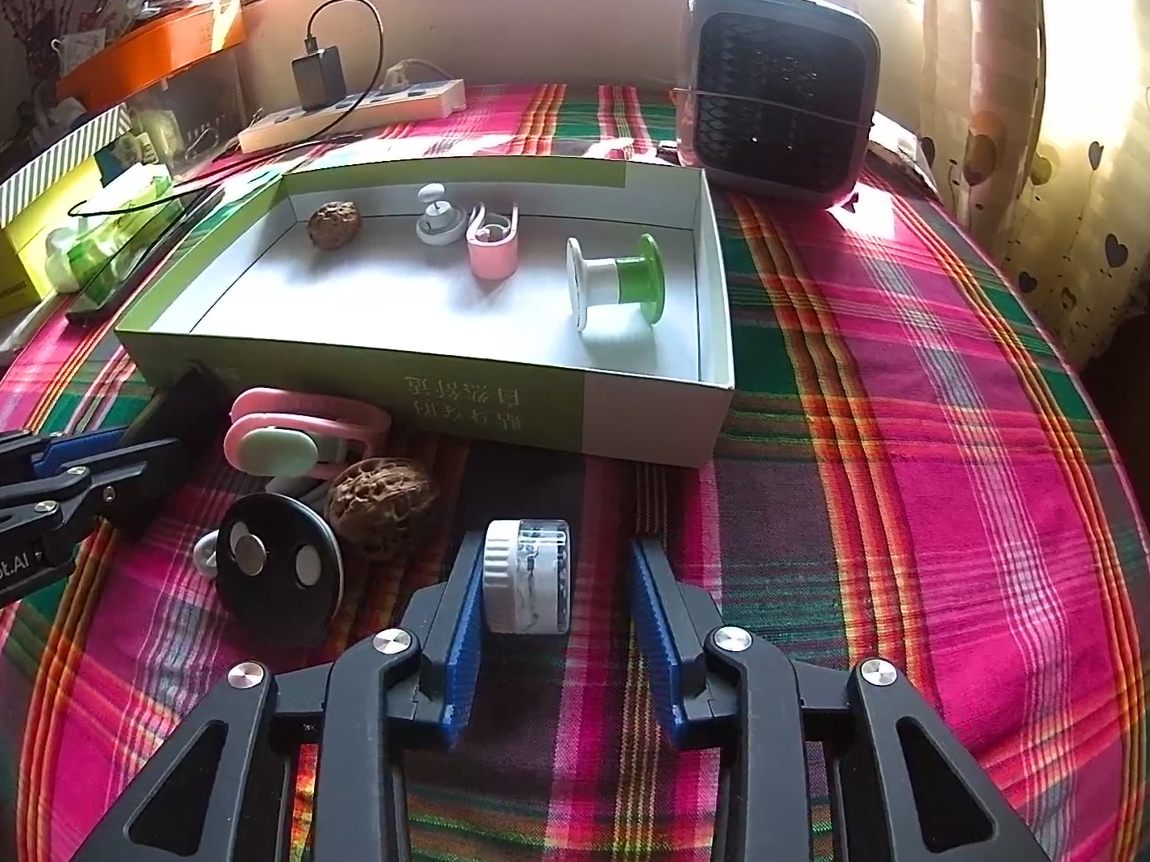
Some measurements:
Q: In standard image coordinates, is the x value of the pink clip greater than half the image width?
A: no
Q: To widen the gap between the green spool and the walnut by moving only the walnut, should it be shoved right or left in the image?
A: left
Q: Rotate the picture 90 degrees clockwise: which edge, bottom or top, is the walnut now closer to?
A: top
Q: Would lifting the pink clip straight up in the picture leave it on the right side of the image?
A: no
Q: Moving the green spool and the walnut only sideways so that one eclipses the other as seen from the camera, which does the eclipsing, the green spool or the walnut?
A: the walnut
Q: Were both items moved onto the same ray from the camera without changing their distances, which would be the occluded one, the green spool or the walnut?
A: the green spool
